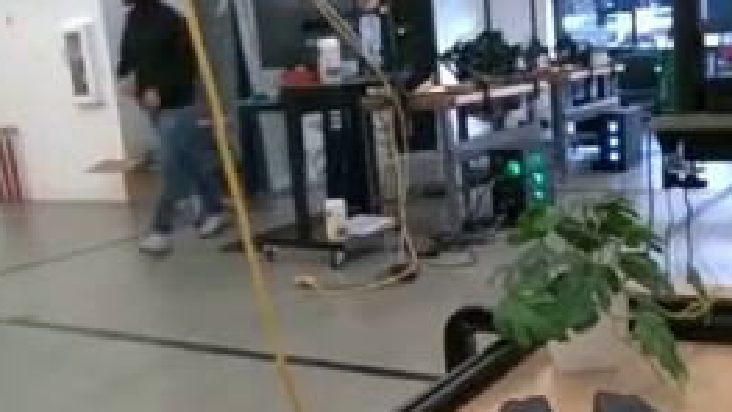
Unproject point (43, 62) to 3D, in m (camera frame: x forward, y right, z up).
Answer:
(6.006, -2.000, 0.889)

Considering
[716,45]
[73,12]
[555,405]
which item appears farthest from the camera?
[73,12]

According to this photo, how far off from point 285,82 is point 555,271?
13.191 feet

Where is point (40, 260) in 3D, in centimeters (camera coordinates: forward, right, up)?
(514.0, -174.9, -30.5)

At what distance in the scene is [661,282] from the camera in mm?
690

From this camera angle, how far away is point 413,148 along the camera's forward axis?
472.6 cm

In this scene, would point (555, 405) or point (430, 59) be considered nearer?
point (555, 405)

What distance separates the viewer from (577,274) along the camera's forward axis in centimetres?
66.7

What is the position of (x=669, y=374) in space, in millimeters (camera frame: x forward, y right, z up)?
(621, 218, -121)

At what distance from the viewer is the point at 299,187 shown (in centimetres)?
475.1

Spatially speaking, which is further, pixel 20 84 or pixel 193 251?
pixel 20 84

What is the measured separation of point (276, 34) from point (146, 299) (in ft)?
5.262

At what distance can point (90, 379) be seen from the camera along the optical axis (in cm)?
319.7

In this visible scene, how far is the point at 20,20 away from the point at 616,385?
5937 mm

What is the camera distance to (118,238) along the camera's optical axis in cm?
542.9

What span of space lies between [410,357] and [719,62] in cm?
197.3

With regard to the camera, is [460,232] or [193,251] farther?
[193,251]

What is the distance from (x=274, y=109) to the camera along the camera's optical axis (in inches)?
183.40

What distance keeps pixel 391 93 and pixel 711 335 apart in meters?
3.687

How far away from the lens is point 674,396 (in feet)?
2.056

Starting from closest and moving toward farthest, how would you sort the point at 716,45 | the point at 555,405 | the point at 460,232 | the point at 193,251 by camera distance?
1. the point at 555,405
2. the point at 716,45
3. the point at 460,232
4. the point at 193,251

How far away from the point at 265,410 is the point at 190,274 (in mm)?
1912

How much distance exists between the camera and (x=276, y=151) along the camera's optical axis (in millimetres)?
5210
